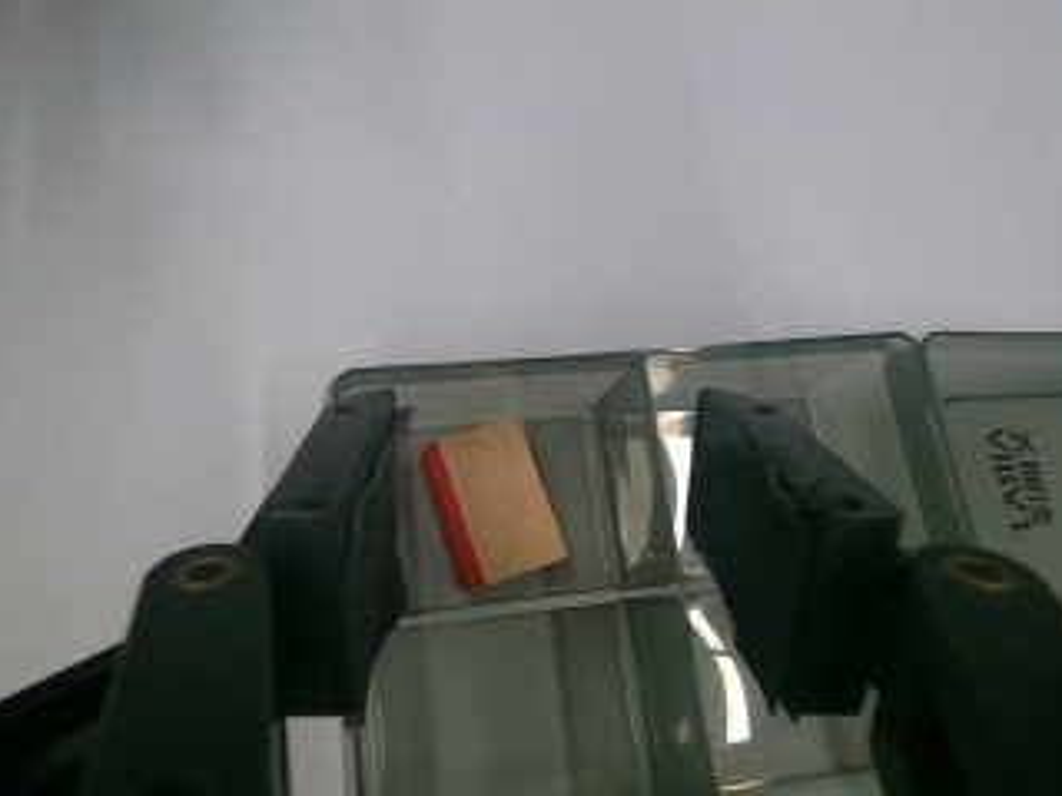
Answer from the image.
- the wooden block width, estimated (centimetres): 2.4
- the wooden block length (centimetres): 3.4
